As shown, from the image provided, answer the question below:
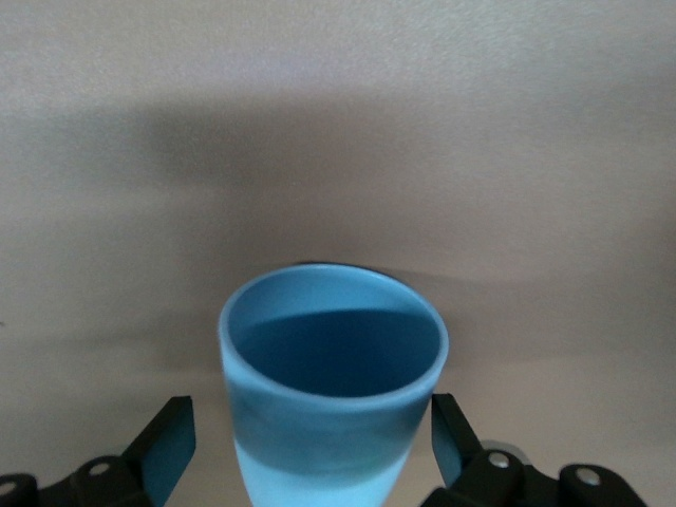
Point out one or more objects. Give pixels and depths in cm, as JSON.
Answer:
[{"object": "cup", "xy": [333, 401], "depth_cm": 11.7}]

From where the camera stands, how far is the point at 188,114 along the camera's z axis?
0.151m

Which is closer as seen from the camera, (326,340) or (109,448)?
(326,340)

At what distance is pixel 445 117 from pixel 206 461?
8.34 inches

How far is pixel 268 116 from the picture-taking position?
0.151 m

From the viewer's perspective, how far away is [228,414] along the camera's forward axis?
0.209 meters

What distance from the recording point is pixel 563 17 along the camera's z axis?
13.7 cm

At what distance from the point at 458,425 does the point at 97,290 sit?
0.526ft

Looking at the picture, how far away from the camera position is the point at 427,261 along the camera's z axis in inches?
6.82

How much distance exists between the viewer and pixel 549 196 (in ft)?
0.529

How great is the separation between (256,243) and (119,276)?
64 mm

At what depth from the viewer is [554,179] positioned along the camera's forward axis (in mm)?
158

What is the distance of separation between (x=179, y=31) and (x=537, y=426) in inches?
9.39

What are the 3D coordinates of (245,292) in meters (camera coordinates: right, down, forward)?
(-0.037, 0.014, 0.159)

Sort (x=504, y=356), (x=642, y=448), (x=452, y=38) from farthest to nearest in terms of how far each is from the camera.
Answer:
(x=642, y=448) > (x=504, y=356) > (x=452, y=38)

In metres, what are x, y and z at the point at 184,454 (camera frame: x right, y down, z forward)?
(-0.054, 0.069, 0.141)

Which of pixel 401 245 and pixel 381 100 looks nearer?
pixel 381 100

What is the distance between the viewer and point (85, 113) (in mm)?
152
